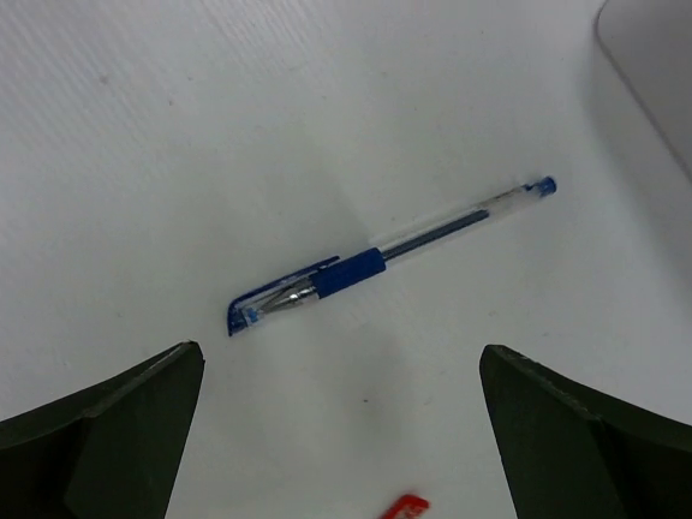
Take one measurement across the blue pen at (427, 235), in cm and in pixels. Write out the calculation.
Actual size ≈ 15.2 cm
Opposite edges: (228, 319), (555, 182)
Size in pixels = √((555 − 228)² + (319 − 182)²) = 355 px
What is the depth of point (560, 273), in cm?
22.6
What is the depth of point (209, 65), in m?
0.151
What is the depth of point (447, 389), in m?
0.226
